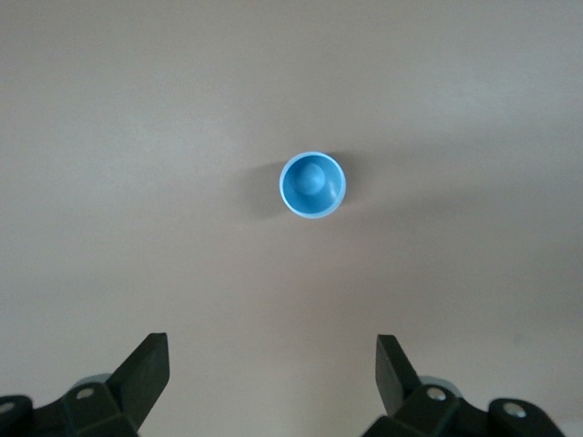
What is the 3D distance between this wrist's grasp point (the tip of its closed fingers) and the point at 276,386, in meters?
0.47

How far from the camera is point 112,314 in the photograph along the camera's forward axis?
55.8 cm

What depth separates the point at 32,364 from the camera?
1.876 feet

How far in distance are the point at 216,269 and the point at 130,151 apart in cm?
21.4

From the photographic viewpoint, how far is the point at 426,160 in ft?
1.71

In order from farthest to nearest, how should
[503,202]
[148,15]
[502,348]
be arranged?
[502,348] → [503,202] → [148,15]

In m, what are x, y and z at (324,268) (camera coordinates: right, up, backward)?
(0.047, -0.071, -0.550)

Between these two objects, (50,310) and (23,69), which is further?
(50,310)

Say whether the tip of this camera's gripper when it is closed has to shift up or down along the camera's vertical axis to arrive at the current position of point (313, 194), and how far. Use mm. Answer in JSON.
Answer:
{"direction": "up", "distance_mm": 103}

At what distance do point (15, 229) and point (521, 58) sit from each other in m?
0.78

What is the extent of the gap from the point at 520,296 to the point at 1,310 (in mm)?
828

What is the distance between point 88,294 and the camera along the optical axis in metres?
0.55

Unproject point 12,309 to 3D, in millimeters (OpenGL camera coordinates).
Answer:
(-445, -137, -552)

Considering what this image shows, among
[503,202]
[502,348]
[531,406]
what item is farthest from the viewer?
[502,348]

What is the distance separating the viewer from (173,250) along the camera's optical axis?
53.9 cm

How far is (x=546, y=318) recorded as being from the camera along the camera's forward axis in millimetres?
574

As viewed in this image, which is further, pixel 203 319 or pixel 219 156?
pixel 203 319

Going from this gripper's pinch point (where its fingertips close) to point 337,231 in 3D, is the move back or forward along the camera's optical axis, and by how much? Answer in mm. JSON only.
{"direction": "forward", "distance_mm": 375}

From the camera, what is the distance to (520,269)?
1.827 ft

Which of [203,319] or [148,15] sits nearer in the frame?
[148,15]

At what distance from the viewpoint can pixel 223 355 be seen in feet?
1.89

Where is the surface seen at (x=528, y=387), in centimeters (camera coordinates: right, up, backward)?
(40.1, -28.2, -59.8)

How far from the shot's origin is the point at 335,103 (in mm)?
503

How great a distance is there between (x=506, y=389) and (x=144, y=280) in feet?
2.07

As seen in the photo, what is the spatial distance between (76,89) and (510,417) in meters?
0.59

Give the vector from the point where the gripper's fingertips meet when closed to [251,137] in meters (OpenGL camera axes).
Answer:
(-0.051, 0.186, -0.345)

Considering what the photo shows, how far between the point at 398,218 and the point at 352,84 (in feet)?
0.68
